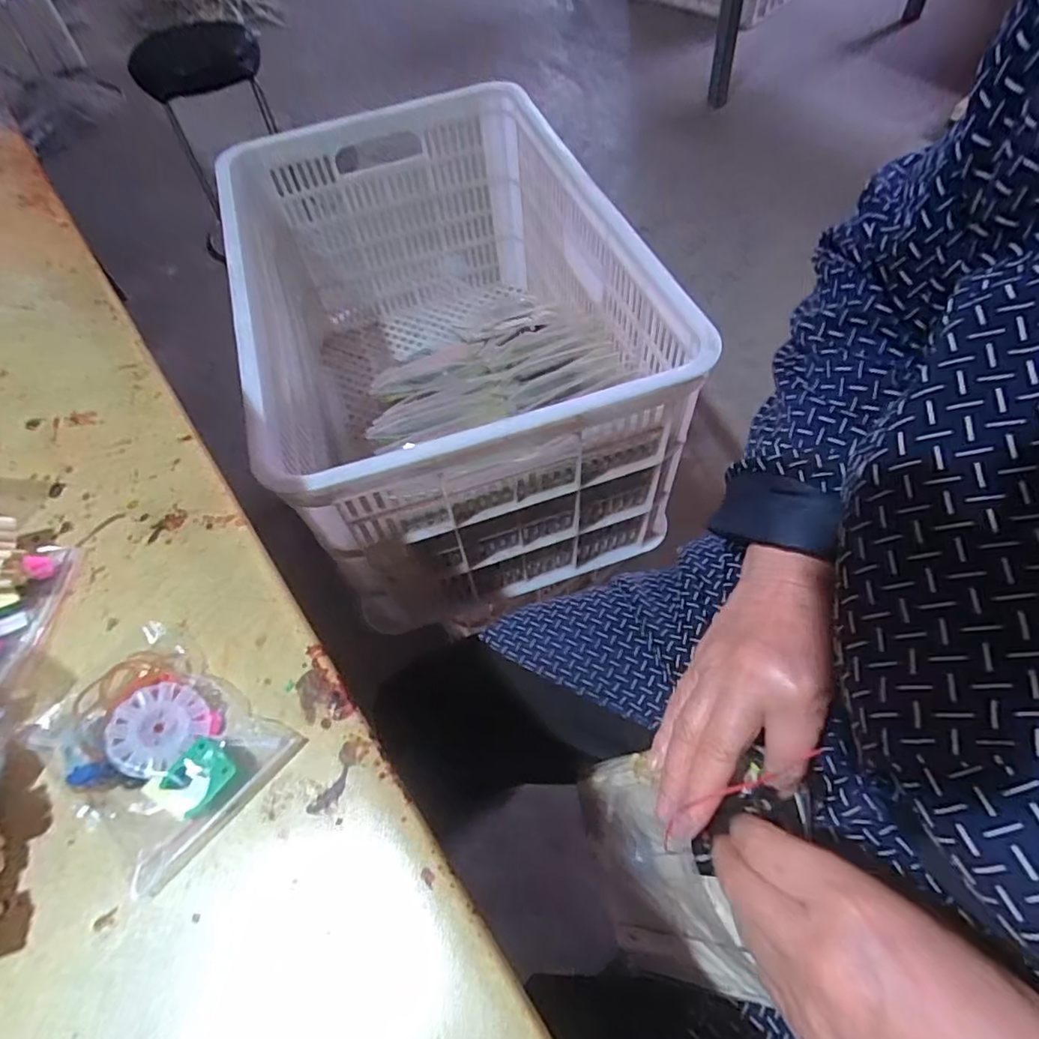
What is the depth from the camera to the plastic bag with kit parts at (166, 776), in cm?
26.7
